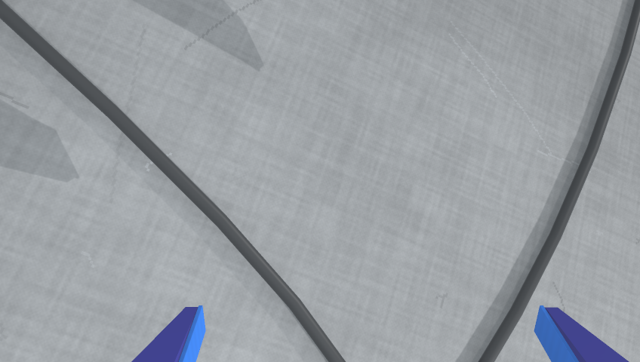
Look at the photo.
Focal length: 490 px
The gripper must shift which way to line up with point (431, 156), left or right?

right

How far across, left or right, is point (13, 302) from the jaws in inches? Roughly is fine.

3 to the left

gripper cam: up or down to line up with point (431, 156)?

up

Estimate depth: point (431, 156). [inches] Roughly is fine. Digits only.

6

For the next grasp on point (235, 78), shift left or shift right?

left

